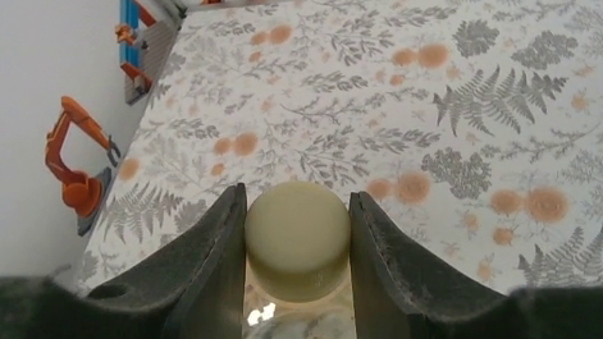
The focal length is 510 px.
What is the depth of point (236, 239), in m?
0.116
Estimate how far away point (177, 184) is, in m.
0.759
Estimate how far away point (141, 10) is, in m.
0.949
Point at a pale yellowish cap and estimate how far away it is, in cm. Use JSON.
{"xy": [297, 224], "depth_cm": 13.3}
